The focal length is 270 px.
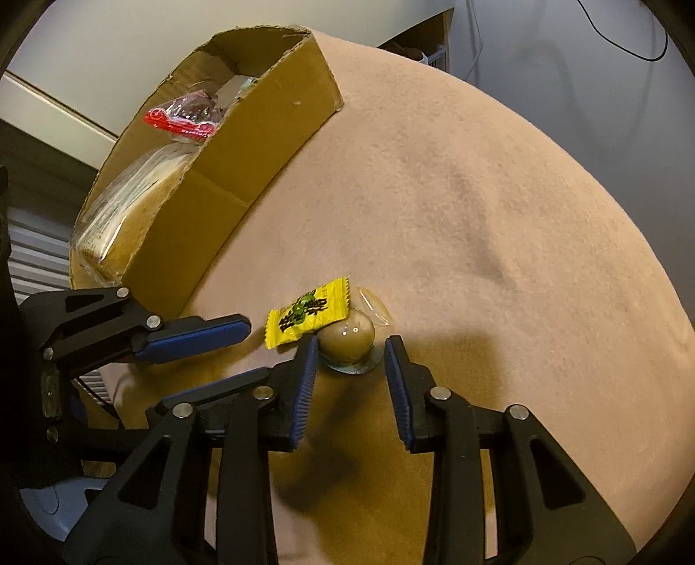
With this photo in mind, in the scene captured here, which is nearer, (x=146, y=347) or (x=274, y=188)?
(x=146, y=347)

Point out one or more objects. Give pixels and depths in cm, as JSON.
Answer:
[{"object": "brown jelly cup", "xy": [348, 339], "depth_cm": 11.4}]

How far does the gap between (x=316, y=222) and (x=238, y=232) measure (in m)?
0.055

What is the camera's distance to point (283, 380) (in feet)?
0.277

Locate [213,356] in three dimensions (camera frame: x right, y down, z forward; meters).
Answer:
(-0.087, 0.052, 0.151)

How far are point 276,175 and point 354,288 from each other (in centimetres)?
8.9

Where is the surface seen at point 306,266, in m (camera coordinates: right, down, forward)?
(-0.023, -0.005, 0.143)

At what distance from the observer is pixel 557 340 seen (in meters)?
0.099

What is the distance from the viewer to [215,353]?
151 mm

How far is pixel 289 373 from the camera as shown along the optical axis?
8.8cm

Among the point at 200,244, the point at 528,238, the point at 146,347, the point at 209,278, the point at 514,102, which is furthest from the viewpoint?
the point at 514,102

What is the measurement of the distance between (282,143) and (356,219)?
0.064 metres

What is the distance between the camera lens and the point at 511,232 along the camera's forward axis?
114mm

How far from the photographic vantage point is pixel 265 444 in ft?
0.202

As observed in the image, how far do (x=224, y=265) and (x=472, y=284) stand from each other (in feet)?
0.475

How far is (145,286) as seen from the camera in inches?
4.58

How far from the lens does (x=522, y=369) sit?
0.102 meters

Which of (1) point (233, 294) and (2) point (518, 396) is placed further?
(1) point (233, 294)
